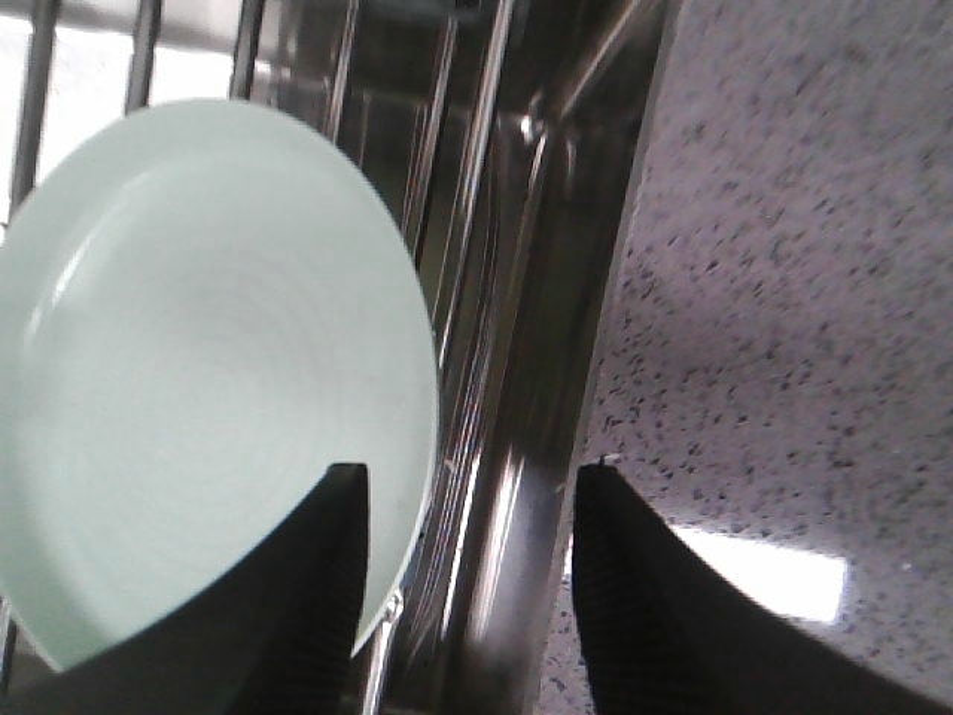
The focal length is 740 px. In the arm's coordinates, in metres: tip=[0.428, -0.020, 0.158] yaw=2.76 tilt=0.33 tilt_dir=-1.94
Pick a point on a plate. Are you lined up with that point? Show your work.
Plate: pixel (216, 335)
Where the gripper would land: (472, 432)
Error right in the image ≈ -0.082 m
Error up in the image ≈ 0.024 m
Image right, in the arm's axes = (cos(yaw), sin(yaw)) = (cos(2.76), sin(2.76)) = (-0.928, 0.372)
Image up, in the arm's axes = (-sin(yaw), cos(yaw)) = (-0.372, -0.928)
Move = error right · image right + error up · image up = -0.082 · (-0.928, 0.372) + 0.024 · (-0.372, -0.928) = (0.067, -0.053) m
Goal = tip + move = (0.428, -0.020) + (0.067, -0.053) = (0.495, -0.073) m
Distance to move = √(0.067² + (-0.053)²) = 0.085 m
Lined up (within 0.02 m)? 0.085 ≥ 0.02, so no
